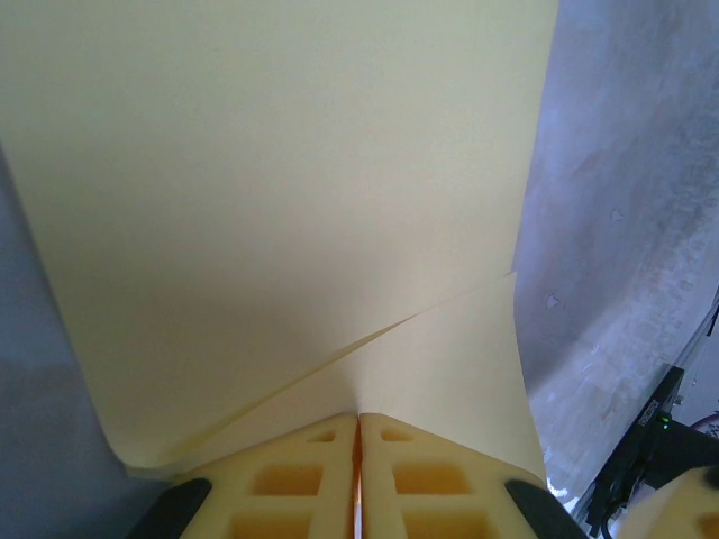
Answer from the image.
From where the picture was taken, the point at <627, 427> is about 358 mm away.
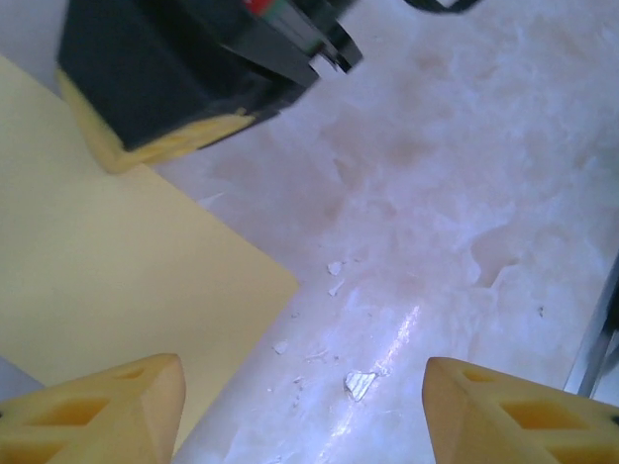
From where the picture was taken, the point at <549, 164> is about 258 mm away.
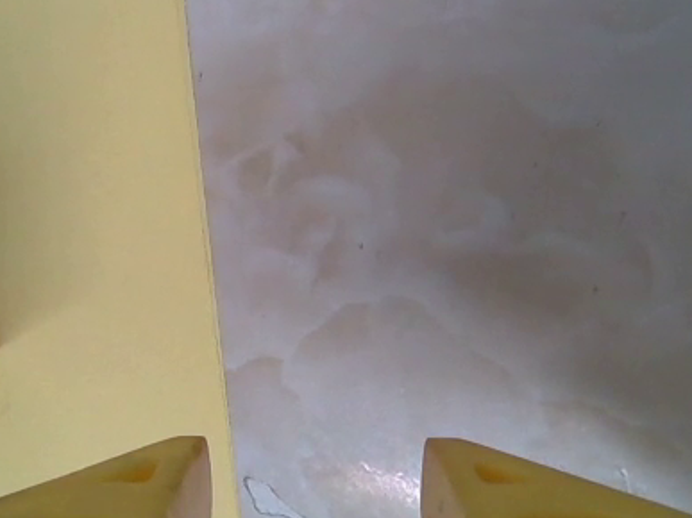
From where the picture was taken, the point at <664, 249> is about 98 mm away.
